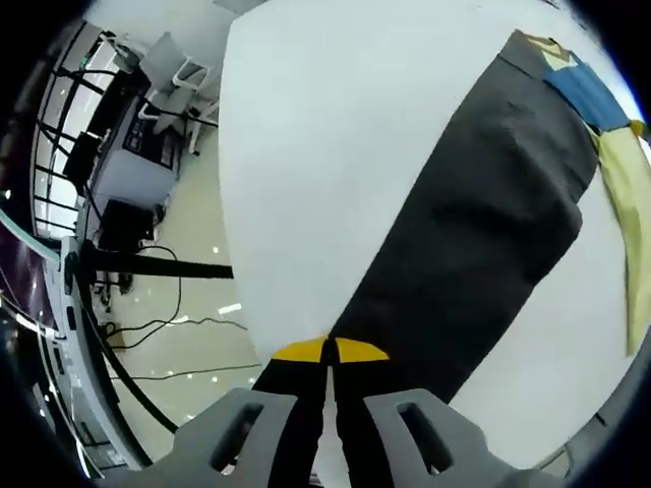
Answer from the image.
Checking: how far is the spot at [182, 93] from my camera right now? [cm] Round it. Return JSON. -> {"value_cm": 117}
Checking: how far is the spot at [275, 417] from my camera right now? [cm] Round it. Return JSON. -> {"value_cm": 5}
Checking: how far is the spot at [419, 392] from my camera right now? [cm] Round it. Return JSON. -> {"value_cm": 6}
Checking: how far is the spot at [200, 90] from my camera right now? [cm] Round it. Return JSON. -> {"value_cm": 121}
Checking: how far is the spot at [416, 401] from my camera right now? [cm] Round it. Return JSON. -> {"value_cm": 5}
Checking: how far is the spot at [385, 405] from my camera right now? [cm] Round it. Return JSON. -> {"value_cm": 5}
